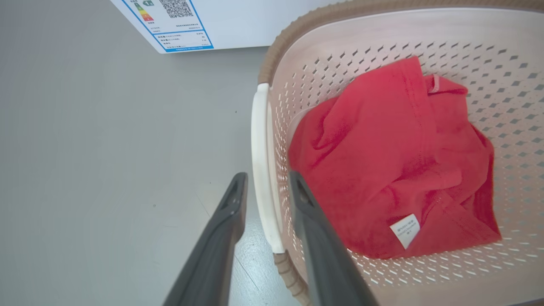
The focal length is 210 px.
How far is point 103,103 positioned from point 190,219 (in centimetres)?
24.2

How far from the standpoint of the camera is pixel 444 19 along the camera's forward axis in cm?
16.7

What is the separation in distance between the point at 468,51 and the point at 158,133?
1.269 ft

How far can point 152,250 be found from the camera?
0.29m

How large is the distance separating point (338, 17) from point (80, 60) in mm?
431

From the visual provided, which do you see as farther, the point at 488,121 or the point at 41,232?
the point at 41,232

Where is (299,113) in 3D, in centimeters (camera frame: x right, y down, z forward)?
(3.0, -5.4, 23.1)

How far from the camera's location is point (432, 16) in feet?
0.54

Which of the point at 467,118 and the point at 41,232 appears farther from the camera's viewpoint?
the point at 41,232

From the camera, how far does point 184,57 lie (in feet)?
1.03

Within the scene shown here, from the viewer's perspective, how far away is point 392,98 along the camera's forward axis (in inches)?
8.35

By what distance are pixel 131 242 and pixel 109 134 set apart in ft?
0.56

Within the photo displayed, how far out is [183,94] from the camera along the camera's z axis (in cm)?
31.2

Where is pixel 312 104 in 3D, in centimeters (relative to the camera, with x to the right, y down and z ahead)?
(4.6, -6.6, 24.1)

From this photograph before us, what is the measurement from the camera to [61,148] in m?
0.33

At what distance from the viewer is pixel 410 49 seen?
19.8 cm

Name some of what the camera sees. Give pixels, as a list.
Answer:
- white appliance (255, 17)
- blue-bordered sticker (179, 25)

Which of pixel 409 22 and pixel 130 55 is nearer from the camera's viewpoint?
pixel 409 22
